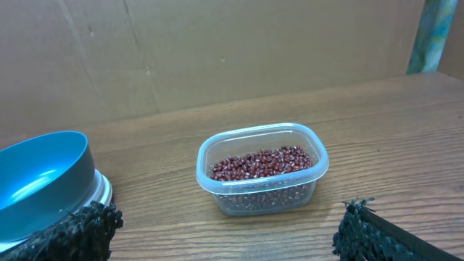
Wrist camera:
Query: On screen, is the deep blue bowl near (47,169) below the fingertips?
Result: no
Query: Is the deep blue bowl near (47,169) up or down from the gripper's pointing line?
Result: down
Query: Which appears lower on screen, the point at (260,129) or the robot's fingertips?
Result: the robot's fingertips
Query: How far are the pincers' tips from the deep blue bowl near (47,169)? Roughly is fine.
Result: roughly 16 inches
